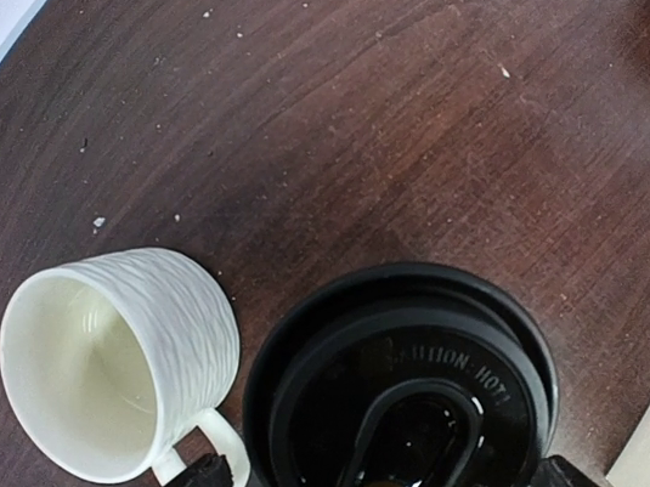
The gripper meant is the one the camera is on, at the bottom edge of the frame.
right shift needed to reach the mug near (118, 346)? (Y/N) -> N
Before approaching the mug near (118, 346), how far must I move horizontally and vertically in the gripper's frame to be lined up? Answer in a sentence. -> Aligning the claw with the mug near (118, 346) in the gripper frame takes 0.154m left and 0.037m down.
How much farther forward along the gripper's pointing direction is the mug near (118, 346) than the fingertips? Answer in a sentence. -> Depth-wise, along the approach, the mug near (118, 346) lies in front of the fingers by 0.102m.
